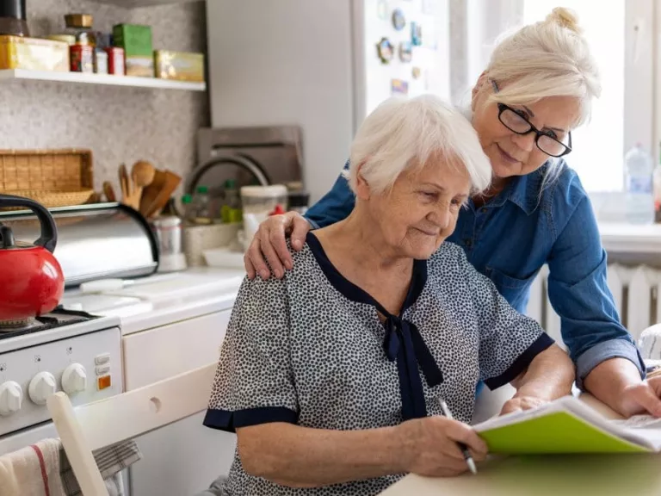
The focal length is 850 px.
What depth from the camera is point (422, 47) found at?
3054 millimetres

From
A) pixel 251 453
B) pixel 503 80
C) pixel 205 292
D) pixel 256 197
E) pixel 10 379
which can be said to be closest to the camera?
pixel 251 453

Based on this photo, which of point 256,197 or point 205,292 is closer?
point 205,292

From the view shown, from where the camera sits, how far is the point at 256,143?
2977 millimetres

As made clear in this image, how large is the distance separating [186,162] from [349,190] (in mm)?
1535

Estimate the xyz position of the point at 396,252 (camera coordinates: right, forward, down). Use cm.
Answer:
(10, 135, 1)

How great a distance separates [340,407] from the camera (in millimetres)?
1272

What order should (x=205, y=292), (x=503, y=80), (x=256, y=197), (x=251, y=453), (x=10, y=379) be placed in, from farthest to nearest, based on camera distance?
1. (x=256, y=197)
2. (x=205, y=292)
3. (x=10, y=379)
4. (x=503, y=80)
5. (x=251, y=453)

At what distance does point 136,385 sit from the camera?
6.69ft

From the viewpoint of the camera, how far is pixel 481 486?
3.34 feet

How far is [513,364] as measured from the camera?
1444 millimetres

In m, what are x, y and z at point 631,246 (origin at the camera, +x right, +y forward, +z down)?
(1.00, 2.78, 0.00)

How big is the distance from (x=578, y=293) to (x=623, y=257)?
5.02ft

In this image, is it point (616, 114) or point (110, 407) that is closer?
point (110, 407)

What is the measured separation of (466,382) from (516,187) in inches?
16.8

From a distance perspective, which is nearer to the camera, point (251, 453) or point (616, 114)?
point (251, 453)

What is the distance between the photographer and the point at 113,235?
2.43 meters

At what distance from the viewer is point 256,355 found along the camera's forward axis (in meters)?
1.25

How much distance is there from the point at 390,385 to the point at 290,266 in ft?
0.79

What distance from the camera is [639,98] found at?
301cm

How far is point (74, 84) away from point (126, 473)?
4.07ft

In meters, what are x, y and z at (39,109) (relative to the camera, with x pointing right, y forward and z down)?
(-0.86, 2.56, -0.41)

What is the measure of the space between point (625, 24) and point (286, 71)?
123 centimetres
